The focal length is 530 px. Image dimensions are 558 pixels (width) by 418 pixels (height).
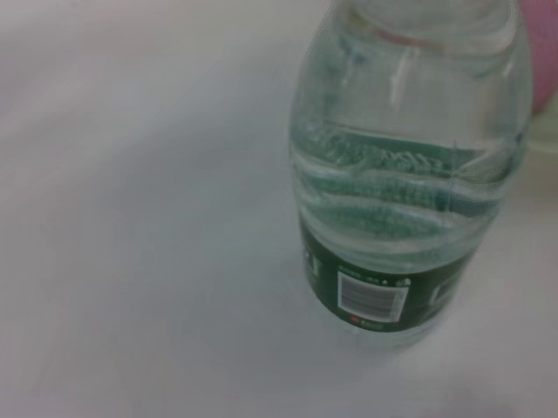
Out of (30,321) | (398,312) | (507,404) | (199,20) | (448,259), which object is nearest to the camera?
(448,259)

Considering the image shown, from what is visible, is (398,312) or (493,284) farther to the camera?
(493,284)

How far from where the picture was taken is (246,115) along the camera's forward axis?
0.283 meters

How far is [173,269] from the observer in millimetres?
239

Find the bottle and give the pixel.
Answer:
(405, 174)

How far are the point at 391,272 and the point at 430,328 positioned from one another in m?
0.085

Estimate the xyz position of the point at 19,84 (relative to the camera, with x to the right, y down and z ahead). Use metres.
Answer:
(-0.153, -0.072, 0.307)

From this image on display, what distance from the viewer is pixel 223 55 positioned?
1.007 feet

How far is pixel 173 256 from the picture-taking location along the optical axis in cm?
24.3

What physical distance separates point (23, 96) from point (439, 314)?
25.2cm

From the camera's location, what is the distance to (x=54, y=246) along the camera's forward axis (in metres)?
0.251

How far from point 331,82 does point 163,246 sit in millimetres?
128

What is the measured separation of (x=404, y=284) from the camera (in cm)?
15.0

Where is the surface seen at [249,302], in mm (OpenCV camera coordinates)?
(-15, 40, 228)

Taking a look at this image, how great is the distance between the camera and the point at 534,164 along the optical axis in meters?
0.254

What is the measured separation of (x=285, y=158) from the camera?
0.266 meters

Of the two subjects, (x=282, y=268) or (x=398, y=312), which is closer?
(x=398, y=312)

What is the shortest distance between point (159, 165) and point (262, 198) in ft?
0.191
